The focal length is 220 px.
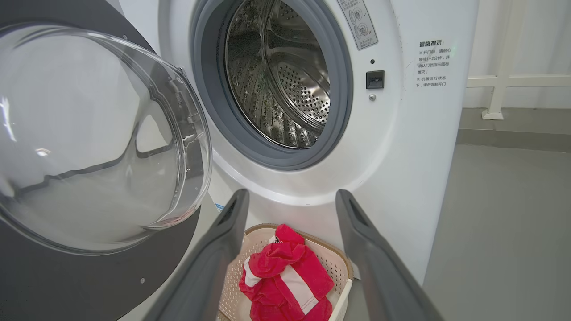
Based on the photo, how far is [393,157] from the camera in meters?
0.317

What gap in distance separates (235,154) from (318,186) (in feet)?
0.754

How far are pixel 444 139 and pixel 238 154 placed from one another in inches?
16.54

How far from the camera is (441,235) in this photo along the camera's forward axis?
2.038 feet

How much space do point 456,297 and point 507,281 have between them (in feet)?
0.433

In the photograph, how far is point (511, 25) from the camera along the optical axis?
76.6 cm

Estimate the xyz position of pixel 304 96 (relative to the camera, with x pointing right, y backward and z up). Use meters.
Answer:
(0.069, -0.783, 0.299)

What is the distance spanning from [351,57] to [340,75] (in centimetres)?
2.5

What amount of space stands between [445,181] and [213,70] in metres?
0.487

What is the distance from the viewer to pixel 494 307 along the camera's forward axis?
17.64 inches

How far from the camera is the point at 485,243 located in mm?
575

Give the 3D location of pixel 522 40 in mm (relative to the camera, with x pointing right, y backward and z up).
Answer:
(977, -829, 572)

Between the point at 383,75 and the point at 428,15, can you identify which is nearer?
the point at 428,15

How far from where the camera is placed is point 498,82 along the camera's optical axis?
2.950ft

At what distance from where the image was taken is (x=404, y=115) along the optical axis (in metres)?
0.278

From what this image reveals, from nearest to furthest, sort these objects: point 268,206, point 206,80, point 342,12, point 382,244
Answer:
point 382,244, point 342,12, point 206,80, point 268,206

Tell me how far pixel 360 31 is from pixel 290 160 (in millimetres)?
254

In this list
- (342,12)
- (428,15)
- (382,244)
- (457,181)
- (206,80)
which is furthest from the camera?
(457,181)

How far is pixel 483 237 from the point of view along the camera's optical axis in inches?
23.21

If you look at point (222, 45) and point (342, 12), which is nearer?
point (342, 12)

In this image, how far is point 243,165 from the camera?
21.93 inches

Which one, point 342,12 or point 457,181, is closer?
point 342,12

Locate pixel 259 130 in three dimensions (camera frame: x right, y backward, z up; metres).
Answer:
(-0.069, -0.584, 0.130)
